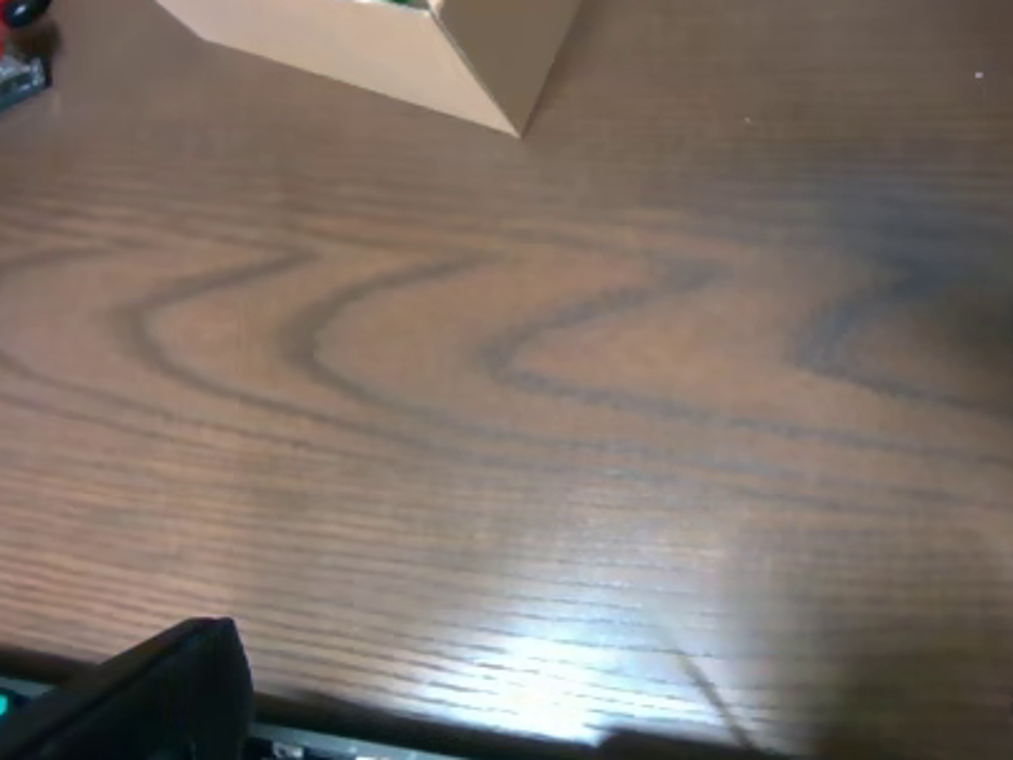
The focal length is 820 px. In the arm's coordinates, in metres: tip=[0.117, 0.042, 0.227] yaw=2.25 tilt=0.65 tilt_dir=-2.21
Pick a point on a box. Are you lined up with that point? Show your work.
Box: pixel (452, 53)
Going straight down, the gripper lands at: (741, 583)
Error right in the picture ≈ -0.101 m
Error up in the picture ≈ 0.196 m
Picture right, in the arm's axes = (cos(yaw), sin(yaw)) = (cos(2.25), sin(2.25)) = (-0.628, 0.778)
Picture up, in the arm's axes = (-sin(yaw), cos(yaw)) = (-0.778, -0.628)
Move = error right * picture right + error up * picture up = -0.101 * (-0.628, 0.778) + 0.196 * (-0.778, -0.628) = (-0.089, -0.202) m
Goal = tip + move = (0.117, 0.042) + (-0.089, -0.202) = (0.028, -0.160) m
Length of the move = sqrt((-0.089)^2 + (-0.202)^2) = 0.221 m
Lined up (within 0.02 m)? 0.221 >= 0.02, so no
